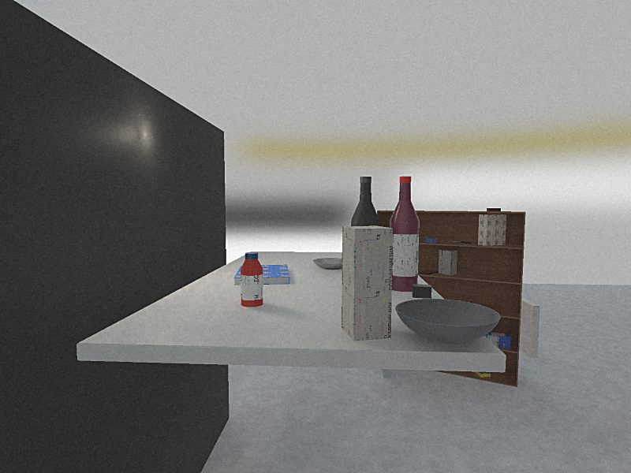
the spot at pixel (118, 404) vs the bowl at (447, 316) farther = the spot at pixel (118, 404)
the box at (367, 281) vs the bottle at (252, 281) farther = the bottle
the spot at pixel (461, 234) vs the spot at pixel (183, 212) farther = the spot at pixel (461, 234)
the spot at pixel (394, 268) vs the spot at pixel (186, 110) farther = the spot at pixel (186, 110)
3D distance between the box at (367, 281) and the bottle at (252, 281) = 310 mm
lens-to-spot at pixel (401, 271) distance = 1009 mm
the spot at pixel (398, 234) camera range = 1006 mm
